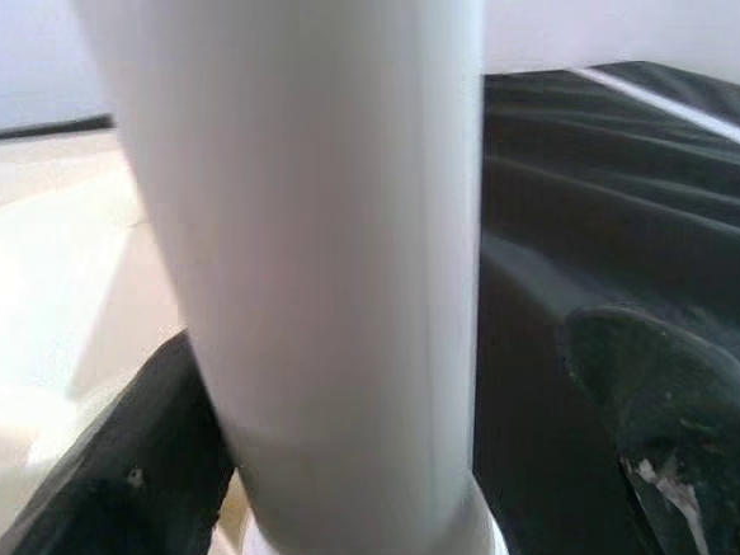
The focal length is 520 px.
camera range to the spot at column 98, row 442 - 6.3 centimeters.
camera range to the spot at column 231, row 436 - 6.9 centimeters.
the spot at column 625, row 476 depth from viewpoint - 7.4 centimeters.
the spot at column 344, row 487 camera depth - 6.5 centimeters.
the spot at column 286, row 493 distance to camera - 6.8 centimeters.
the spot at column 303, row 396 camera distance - 6.0 centimeters.
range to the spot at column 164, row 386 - 6.6 centimeters.
